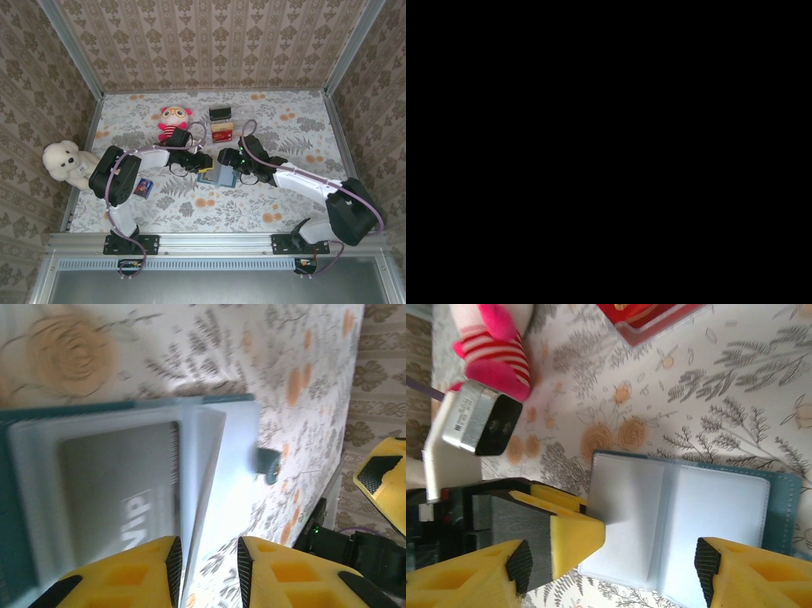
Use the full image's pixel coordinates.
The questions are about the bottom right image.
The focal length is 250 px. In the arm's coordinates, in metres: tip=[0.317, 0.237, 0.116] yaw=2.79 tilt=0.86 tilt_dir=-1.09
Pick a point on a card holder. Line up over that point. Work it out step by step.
Card holder: at (679, 513)
Spot straight below the gripper: (699, 520)
Offset right in the image ≈ -0.015 m
Offset up in the image ≈ 0.003 m
Image right, in the arm's axes = (cos(yaw), sin(yaw)) = (cos(2.79), sin(2.79)) = (-0.939, 0.344)
Image up, in the arm's axes = (-sin(yaw), cos(yaw)) = (-0.344, -0.939)
Move = offset right × image right + offset up × image up = -0.015 × (-0.939, 0.344) + 0.003 × (-0.344, -0.939) = (0.013, -0.008) m
New position = tip + move = (0.317, 0.237) + (0.013, -0.008) = (0.330, 0.229) m
Length of the move = √(0.013² + (-0.008)²) = 0.015 m
Lined up to begin with (within 0.02 m)? 0.015 < 0.02, so yes
